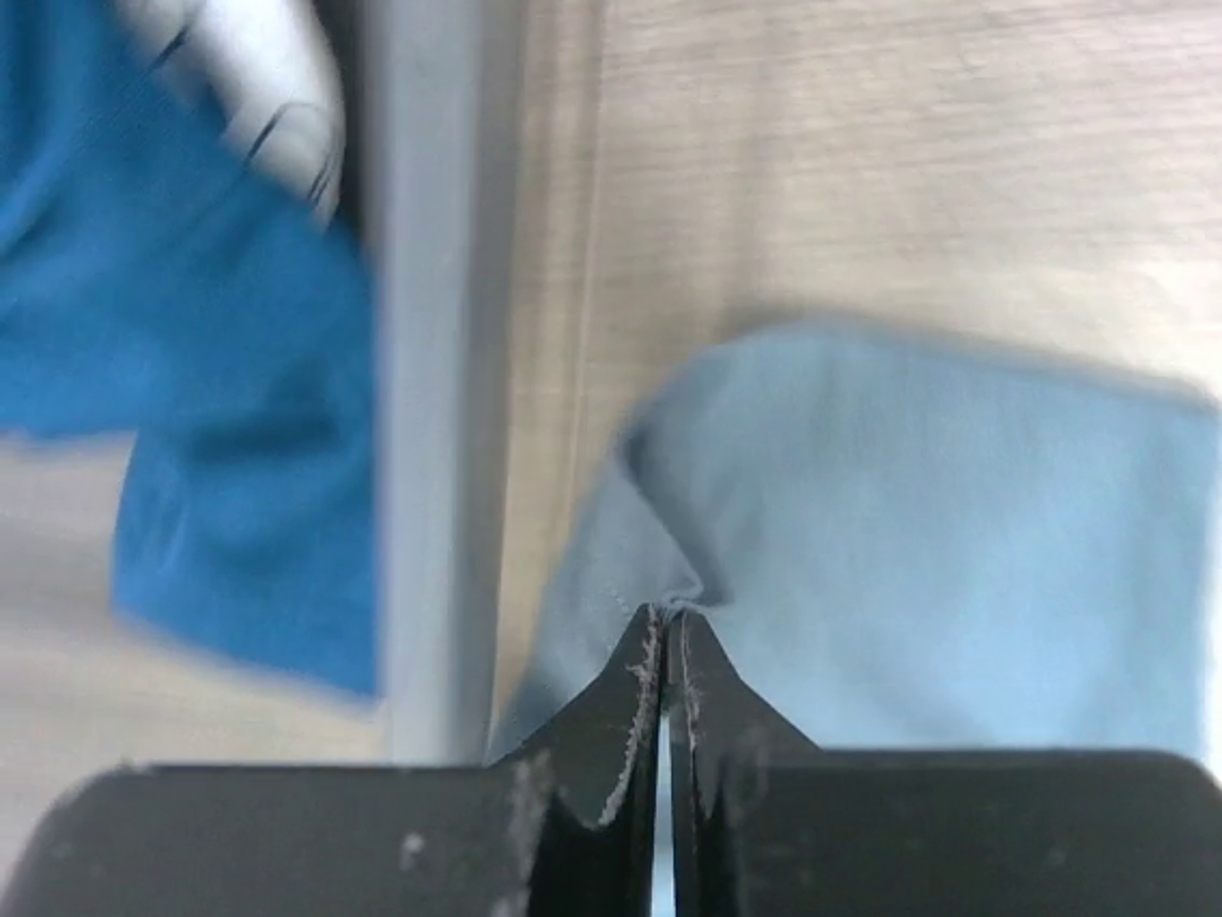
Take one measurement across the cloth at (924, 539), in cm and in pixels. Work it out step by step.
True span ≈ 14.6 cm
Edges: (574, 537), (1211, 541)
Span in pixels = √((1211 − 574)² + (541 − 537)²) = 637 px
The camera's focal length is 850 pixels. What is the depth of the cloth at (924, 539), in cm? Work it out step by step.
Distance = focal length × true span / span in pixels = 850 × 14.6 / 637 = 19.5 cm
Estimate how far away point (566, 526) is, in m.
0.22
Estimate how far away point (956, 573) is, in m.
0.20
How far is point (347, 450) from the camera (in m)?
0.19
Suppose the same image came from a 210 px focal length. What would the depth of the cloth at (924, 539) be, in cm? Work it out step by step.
Distance = focal length × true span / span in pixels = 210 × 14.6 / 637 = 4.8 cm
